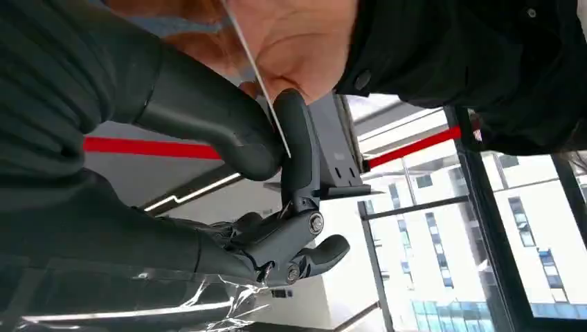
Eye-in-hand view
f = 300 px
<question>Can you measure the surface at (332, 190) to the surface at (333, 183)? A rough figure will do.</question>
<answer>Around 0.05m.</answer>
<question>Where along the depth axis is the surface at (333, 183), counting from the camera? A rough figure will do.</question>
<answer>I'd estimate 1.18m.</answer>
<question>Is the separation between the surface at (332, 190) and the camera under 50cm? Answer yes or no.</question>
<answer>No</answer>
